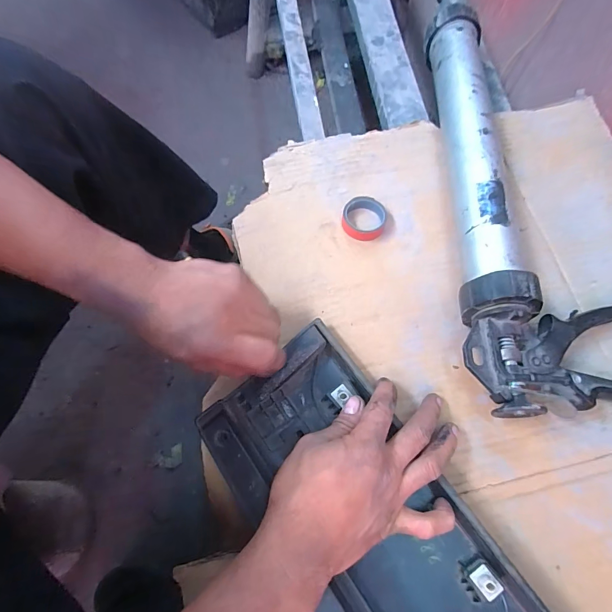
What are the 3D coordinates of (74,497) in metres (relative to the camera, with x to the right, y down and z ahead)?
(-0.372, 0.313, 0.545)

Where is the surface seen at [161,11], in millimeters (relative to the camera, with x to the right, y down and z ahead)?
(-466, -936, 1318)

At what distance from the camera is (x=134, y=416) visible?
25.60 inches

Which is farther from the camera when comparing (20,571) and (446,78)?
(446,78)

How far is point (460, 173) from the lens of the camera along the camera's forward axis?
382 millimetres

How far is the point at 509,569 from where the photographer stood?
0.755 ft

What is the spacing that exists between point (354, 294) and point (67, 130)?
0.28 m

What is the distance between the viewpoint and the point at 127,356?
2.283 feet

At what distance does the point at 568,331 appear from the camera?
0.31 metres

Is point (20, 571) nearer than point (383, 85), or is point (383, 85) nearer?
point (20, 571)

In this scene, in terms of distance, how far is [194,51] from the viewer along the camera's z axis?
3.822 ft

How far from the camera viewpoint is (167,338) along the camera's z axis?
0.27 m

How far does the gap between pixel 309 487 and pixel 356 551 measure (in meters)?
0.06

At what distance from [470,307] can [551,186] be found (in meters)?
0.22

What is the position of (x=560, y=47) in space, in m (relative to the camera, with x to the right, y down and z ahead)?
(0.365, -0.361, 0.558)

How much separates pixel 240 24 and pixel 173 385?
1.07 meters

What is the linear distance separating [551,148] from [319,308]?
347 mm

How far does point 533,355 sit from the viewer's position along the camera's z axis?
0.29 m

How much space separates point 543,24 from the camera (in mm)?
583

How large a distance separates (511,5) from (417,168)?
425 millimetres

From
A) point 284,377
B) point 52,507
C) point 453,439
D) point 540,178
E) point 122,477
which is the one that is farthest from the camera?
point 122,477

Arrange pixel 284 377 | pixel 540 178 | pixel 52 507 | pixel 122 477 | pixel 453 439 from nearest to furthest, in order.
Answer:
pixel 453 439 → pixel 284 377 → pixel 540 178 → pixel 52 507 → pixel 122 477

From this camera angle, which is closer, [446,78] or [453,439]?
[453,439]
